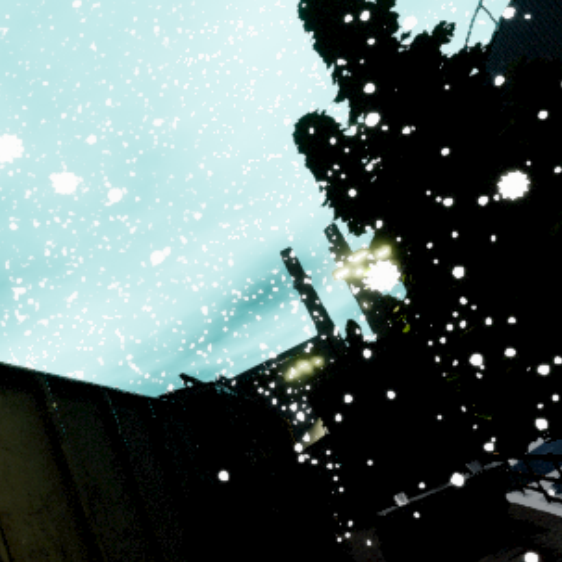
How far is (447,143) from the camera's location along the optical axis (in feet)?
55.4

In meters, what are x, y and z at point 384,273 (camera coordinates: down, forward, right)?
(-0.02, 2.82, 0.45)

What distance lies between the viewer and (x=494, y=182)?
15994 mm

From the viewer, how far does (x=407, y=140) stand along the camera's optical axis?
18.6 metres

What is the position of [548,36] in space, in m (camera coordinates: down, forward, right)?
(-7.14, 19.88, 7.69)

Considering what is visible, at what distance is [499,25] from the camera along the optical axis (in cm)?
2137

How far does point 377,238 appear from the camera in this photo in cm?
2486

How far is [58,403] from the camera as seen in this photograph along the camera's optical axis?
4.78 metres

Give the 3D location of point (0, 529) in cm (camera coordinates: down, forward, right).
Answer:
(146, 315, -164)

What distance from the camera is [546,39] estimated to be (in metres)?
20.0

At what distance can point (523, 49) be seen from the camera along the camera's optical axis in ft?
68.5

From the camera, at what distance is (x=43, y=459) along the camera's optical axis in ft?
13.5
